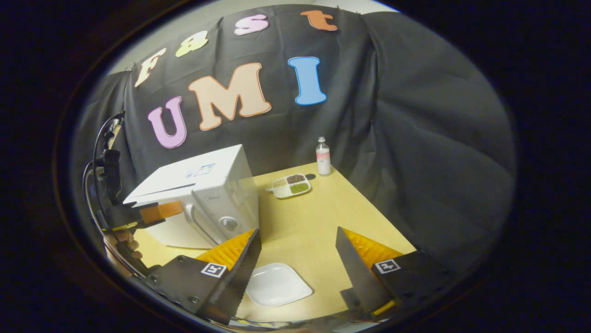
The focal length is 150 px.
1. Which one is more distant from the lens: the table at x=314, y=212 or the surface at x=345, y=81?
the surface at x=345, y=81
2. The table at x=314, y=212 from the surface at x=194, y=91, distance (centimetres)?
81.7 cm
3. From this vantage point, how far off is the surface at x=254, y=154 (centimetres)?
71.7 cm
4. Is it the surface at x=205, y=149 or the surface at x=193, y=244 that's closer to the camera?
the surface at x=193, y=244
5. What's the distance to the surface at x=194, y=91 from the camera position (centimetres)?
49.4 cm
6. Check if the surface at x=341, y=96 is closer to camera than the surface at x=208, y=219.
no
